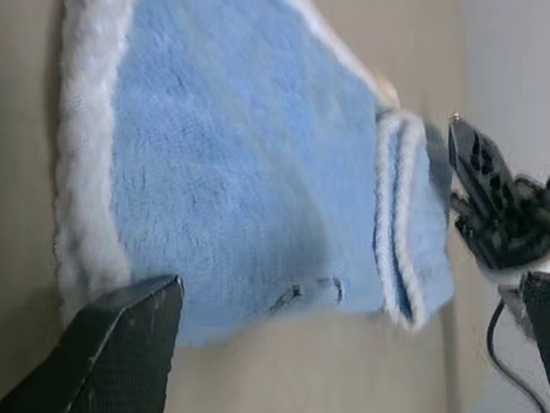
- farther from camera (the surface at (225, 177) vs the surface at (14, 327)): The surface at (225, 177)
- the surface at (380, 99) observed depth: 25.8 centimetres
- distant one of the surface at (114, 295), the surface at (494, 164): The surface at (494, 164)
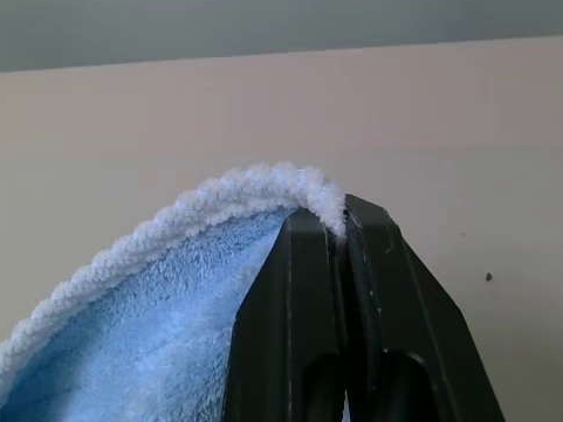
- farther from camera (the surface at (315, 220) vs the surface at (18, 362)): The surface at (18, 362)
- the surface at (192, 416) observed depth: 8.9 centimetres
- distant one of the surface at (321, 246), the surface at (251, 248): The surface at (251, 248)
